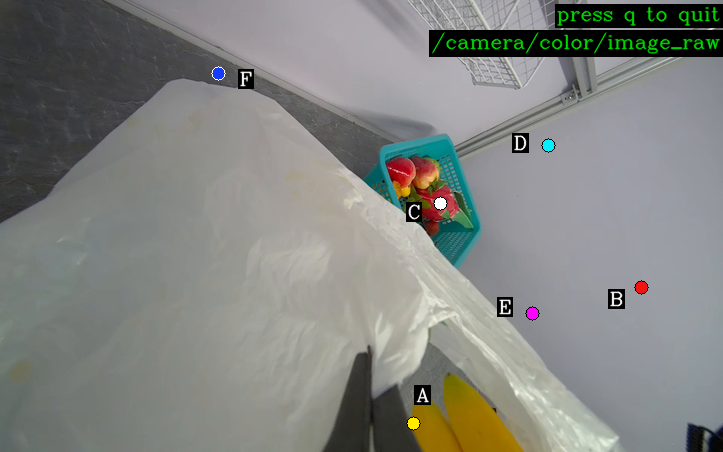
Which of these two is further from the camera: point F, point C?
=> Point C.
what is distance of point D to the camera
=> The depth is 681 mm.
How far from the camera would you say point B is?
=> Somewhere near 553 mm.
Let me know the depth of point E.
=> It's about 681 mm away.
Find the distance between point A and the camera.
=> 220 mm, roughly.
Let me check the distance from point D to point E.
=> roughly 422 mm
